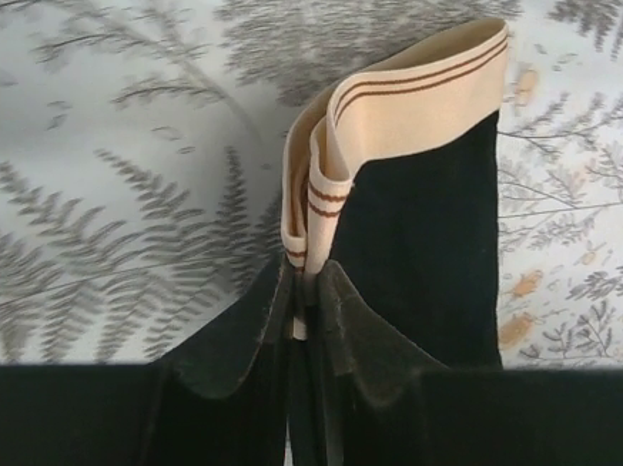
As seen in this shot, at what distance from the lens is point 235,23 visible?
0.567 feet

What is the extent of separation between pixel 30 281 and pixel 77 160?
49mm

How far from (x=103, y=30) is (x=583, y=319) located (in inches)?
13.77

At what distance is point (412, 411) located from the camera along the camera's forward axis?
1.56 inches

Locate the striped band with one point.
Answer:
[395,97]

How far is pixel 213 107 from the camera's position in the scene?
0.607ft

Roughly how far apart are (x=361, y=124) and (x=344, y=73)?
0.020 metres

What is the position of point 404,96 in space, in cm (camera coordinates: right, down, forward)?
(3.4, -5.0, 20.3)

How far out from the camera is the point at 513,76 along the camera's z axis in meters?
0.233

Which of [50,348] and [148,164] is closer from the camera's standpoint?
[148,164]

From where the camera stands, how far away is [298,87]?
194 mm

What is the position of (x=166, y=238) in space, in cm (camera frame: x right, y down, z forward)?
(-5.4, 0.2, 20.6)

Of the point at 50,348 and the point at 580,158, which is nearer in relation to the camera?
the point at 50,348

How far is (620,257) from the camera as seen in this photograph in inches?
13.97

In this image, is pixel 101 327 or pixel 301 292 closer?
pixel 301 292

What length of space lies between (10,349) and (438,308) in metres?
0.184

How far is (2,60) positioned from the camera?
152mm

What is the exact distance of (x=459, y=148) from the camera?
0.802 feet
